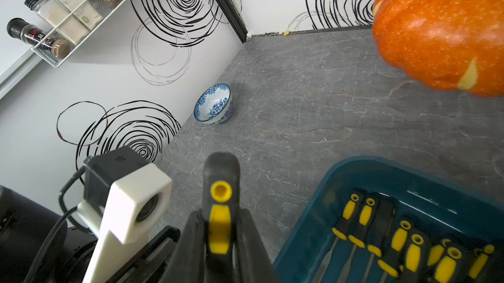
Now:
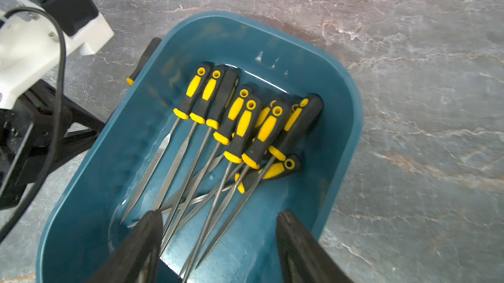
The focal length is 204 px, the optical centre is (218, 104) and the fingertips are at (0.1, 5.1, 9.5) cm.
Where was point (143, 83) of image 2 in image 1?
[310, 211]
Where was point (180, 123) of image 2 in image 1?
[339, 242]
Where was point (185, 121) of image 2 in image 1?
[344, 242]
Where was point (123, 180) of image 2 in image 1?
out of view
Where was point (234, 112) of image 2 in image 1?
[398, 243]
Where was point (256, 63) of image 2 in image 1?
[413, 196]
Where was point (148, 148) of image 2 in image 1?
[311, 261]
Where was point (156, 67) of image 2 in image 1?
[319, 198]
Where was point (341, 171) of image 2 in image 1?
out of view
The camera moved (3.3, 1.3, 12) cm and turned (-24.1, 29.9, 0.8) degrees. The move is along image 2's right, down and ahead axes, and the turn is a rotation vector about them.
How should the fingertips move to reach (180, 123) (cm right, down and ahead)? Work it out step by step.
Same point in image 1: (339, 242)
Lens distortion: small
Corrected for the turn = (339, 242) rotated by (24.1, -29.9, -0.8) degrees = (213, 129)
Parallax in x = 213 − 180 = 33 px
Pixels from centre = 213 − 218 = -5 px
Depth = (focal length × move right − pixels from centre × move ahead) ÷ parallax = (204 × 3.3 − (-5) × 12) ÷ 33 = (673.2 − (-60)) ÷ 33 = 733.2 ÷ 33 = 22.2 cm
Right of the camera ≈ -4.1 cm
Down from the camera ≈ 1.9 cm
Offset = (right, down, depth) − fingertips = (-4.1, 1.9, 22.2) − (0.1, 5.1, 9.5) = (-4.2, -3.2, 12.7) cm
If I closed now, would that point be between the fingertips? no
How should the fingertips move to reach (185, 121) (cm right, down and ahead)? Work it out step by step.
Same point in image 1: (344, 242)
Lens distortion: small
Corrected for the turn = (344, 242) rotated by (24.1, -29.9, -0.8) degrees = (216, 128)
Parallax in x = 216 − 185 = 31 px
Pixels from centre = 216 − 218 = -2 px
Depth = (focal length × move right − pixels from centre × move ahead) ÷ parallax = (204 × 3.3 − (-2) × 12) ÷ 31 = (673.2 − (-24)) ÷ 31 = 697.2 ÷ 31 = 22.5 cm
Right of the camera = (x − centre x) × depth ÷ focal length = (185 − 218) × 22.5 ÷ 204 = -3.6 cm
Down from the camera = (y − centre y) × depth ÷ focal length = (121 − 104) × 22.5 ÷ 204 = 1.9 cm
Offset = (right, down, depth) − fingertips = (-3.6, 1.9, 22.5) − (0.1, 5.1, 9.5) = (-3.7, -3.2, 13.0) cm
If I closed now, would that point be between the fingertips? no
